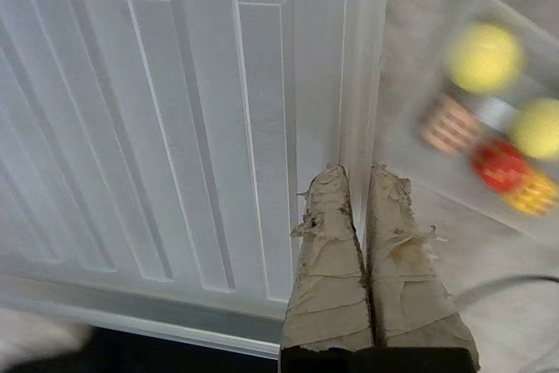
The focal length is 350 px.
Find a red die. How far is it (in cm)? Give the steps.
Pixel: (499, 164)
Edges: (483, 181), (514, 149)
Size in pixels = √((514 − 483)² + (181 − 149)²) = 45 px
Actual size ≈ 5.1 cm
Depth = focal length × actual size ÷ size in pixels = 350 × 5.1 ÷ 45 = 39.7 cm
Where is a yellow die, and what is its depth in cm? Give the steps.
Pixel: (536, 197)
Edges: (518, 210), (552, 181)
Size in pixels = √((552 − 518)² + (210 − 181)²) = 45 px
Actual size ≈ 5.5 cm
Depth = focal length × actual size ÷ size in pixels = 350 × 5.5 ÷ 45 = 42.8 cm
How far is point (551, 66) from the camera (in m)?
0.369
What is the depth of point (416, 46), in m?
0.362
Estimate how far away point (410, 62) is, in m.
0.370
